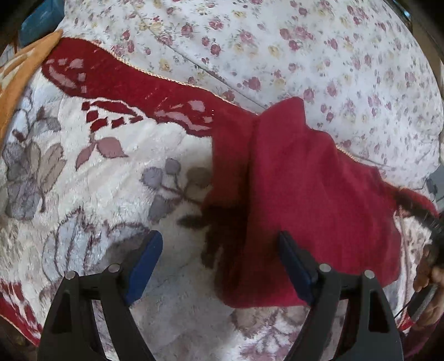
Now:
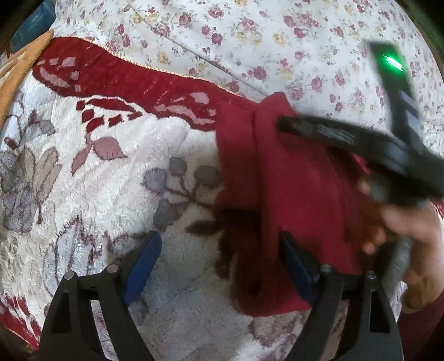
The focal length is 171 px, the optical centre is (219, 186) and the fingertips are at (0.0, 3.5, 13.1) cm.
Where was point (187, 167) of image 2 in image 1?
[181, 167]
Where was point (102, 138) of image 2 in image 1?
[105, 138]
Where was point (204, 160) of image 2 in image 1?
[196, 163]
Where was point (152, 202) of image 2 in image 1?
[148, 197]
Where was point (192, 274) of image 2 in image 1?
[180, 261]
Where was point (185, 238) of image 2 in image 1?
[176, 229]
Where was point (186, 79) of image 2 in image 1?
[185, 87]
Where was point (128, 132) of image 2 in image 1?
[129, 134]
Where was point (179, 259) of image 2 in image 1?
[169, 248]
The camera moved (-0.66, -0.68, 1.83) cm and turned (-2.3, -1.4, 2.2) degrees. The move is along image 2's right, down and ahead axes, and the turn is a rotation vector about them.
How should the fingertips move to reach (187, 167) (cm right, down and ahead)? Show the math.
In image 1: (181, 167)
Lens distortion: small
Corrected for the turn = (181, 167) rotated by (2.3, 1.4, -2.2) degrees = (184, 162)
Shift in y = 162 − 167 = -5 px, too small to triangulate
Estimated depth ≈ 15.8 cm
Right of the camera = (x − centre x) × depth / focal length = (187 − 219) × 15.8 / 171 = -3.0 cm
Down from the camera = (y − centre y) × depth / focal length = (167 − 186) × 15.8 / 171 = -1.8 cm
From the fingertips = (right, down, depth) − fingertips = (-3.0, -1.8, 15.8) − (0.0, 3.5, 13.1) = (-3.0, -5.3, 2.7) cm
Between the fingers? no
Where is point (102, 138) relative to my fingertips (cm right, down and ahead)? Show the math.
In image 1: (105, 138)
Lens distortion: too large to triangulate
Estimated depth ≈ 16.7 cm
Right of the camera ≈ -14.3 cm
Down from the camera ≈ -5.9 cm
From the fingertips = (right, down, depth) − fingertips = (-14.3, -5.9, 16.7) − (0.0, 3.5, 13.1) = (-14.3, -9.4, 3.6) cm
Between the fingers? no
